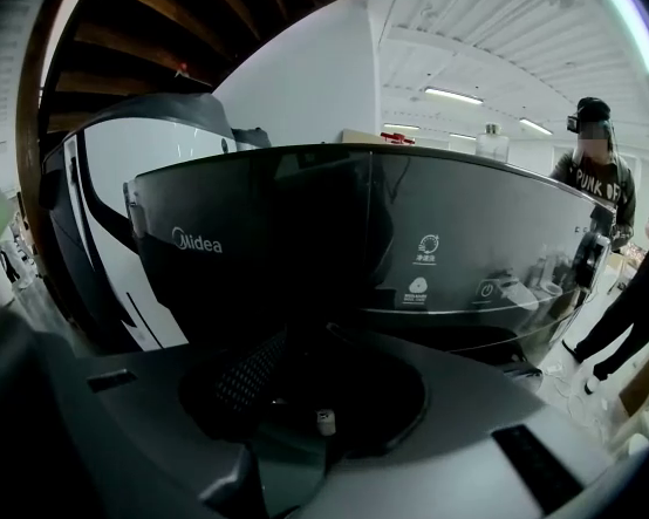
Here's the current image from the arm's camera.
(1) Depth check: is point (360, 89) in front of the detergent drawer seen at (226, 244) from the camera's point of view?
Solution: No.
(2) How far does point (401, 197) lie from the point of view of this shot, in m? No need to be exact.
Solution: 0.08
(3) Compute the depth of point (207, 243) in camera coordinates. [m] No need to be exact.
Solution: 0.10
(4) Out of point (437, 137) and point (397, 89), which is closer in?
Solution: point (397, 89)
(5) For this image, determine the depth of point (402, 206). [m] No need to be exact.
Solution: 0.08
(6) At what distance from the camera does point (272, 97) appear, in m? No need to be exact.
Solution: 1.06
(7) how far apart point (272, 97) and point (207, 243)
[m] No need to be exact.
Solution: 1.65
